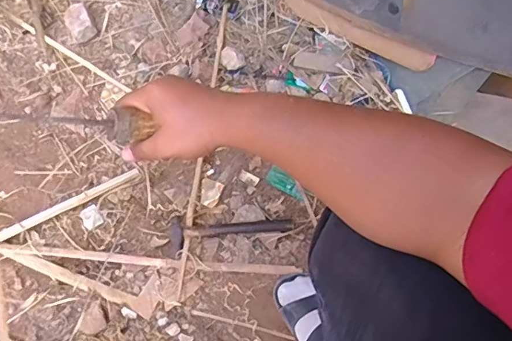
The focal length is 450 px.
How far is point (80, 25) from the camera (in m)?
1.101
